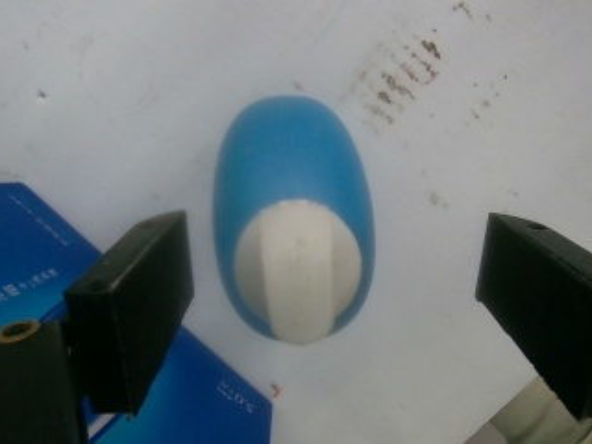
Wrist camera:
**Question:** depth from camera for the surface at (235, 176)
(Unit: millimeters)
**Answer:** 123 mm.

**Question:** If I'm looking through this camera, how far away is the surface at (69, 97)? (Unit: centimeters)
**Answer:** 27.3 cm.

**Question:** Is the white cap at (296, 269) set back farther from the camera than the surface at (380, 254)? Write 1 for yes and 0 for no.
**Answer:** 0

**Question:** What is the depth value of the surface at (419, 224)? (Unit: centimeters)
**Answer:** 29.3 cm.

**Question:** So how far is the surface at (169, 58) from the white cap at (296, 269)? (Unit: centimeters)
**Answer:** 23.1 cm.

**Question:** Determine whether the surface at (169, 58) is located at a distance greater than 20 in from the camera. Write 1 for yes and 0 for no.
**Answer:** 0

